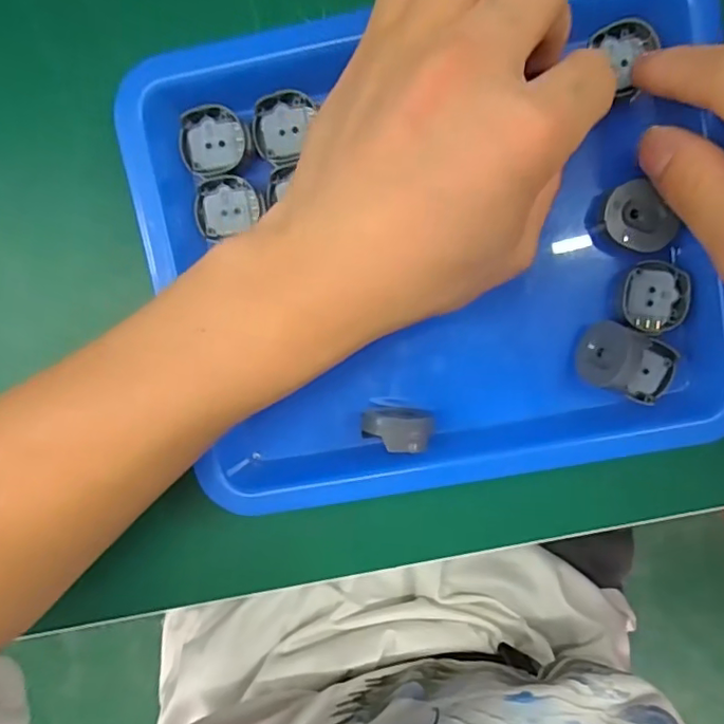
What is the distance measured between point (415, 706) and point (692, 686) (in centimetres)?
93.5

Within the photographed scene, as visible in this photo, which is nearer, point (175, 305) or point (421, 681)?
point (175, 305)

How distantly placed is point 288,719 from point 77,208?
0.25m

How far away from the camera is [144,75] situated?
233 millimetres

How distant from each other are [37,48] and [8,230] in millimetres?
74

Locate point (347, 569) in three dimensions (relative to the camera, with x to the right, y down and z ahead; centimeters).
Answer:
(-0.7, 9.7, 28.1)

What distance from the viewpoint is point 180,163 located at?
0.814 feet

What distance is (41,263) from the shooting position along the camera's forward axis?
10.51 inches

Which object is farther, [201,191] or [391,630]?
[391,630]

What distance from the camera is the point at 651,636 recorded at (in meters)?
0.96

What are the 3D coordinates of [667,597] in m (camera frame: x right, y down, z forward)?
(0.509, 0.393, 0.960)

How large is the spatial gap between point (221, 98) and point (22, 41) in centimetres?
8.9

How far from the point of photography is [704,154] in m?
0.19

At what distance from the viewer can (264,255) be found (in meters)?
0.19

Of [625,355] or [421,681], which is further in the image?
[421,681]

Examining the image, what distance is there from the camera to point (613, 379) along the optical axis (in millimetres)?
221

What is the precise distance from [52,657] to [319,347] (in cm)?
111.5

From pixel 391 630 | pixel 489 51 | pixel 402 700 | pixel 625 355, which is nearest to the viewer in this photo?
pixel 489 51

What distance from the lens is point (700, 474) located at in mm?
256

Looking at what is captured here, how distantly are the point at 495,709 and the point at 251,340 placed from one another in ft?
0.65

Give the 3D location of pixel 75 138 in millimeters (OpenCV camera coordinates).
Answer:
(-117, -91, 264)

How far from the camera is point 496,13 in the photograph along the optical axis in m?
0.17

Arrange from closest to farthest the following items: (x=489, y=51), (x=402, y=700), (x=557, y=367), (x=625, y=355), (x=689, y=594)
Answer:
(x=489, y=51), (x=625, y=355), (x=557, y=367), (x=402, y=700), (x=689, y=594)
